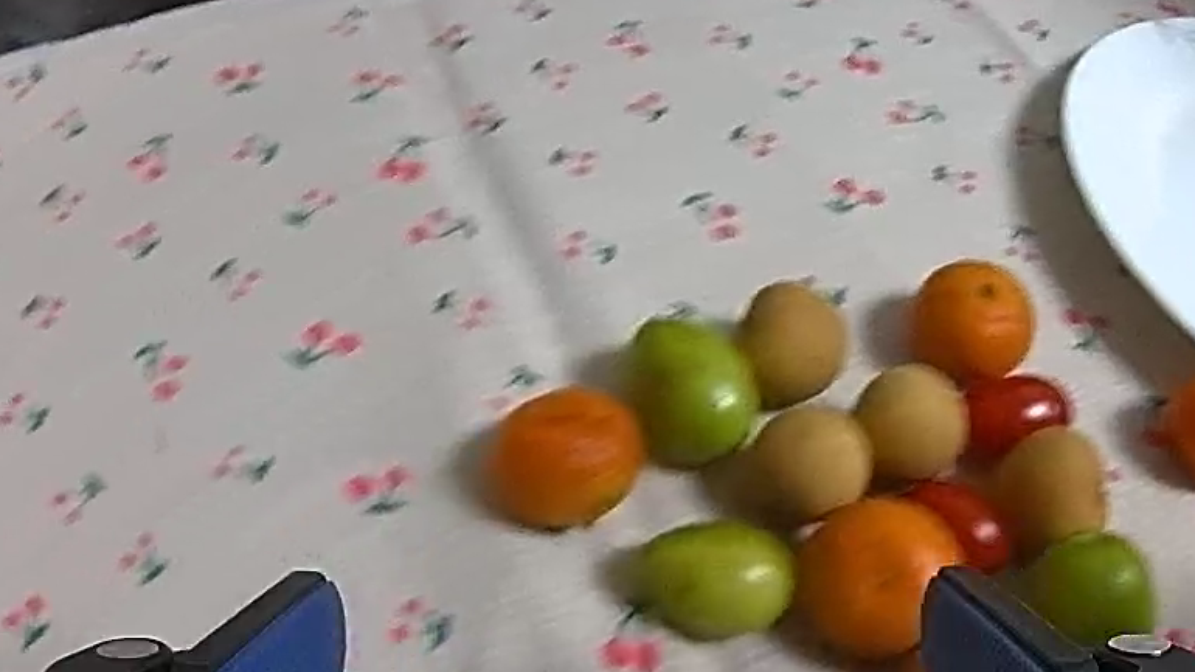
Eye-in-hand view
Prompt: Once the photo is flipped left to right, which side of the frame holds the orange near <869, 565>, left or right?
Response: Left.

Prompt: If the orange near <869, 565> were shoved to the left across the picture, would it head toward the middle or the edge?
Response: The middle.

